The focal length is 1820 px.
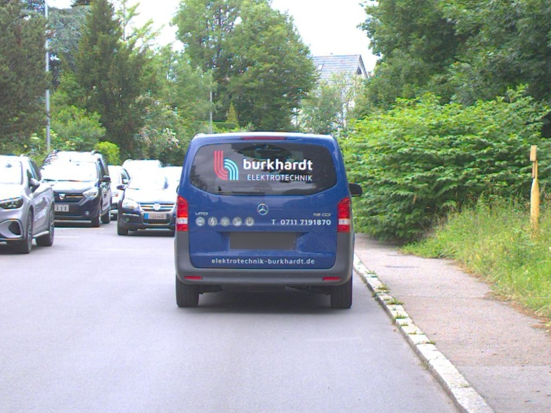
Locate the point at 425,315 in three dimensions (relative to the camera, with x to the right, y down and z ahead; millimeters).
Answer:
(1466, 1064, 17896)

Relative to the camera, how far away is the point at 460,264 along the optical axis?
26985mm

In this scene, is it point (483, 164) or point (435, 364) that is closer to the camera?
point (435, 364)

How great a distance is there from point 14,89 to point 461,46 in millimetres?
11613

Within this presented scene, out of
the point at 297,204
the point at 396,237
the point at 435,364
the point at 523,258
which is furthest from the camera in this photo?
the point at 396,237

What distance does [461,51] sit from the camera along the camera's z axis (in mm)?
45191

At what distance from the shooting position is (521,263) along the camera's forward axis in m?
22.7

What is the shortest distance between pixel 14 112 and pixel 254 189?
30264 millimetres

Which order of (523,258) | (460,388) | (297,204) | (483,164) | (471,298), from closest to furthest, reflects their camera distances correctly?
(460,388) < (297,204) < (471,298) < (523,258) < (483,164)

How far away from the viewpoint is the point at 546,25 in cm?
3487

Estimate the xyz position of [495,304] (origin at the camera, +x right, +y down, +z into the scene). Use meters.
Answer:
(2.38, 1.05, 19.75)

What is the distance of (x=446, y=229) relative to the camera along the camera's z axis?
103ft

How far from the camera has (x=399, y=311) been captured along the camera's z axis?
19290mm

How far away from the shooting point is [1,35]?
4581cm

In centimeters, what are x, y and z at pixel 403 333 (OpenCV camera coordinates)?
(117, 115, 1665)

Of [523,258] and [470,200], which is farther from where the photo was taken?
[470,200]

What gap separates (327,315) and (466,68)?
88.2 feet

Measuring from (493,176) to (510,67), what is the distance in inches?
281

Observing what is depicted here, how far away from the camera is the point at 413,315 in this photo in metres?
17.6

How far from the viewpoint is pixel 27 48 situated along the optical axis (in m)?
47.3

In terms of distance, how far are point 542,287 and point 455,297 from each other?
987 millimetres

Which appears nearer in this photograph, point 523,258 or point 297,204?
point 297,204

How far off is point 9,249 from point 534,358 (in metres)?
18.4
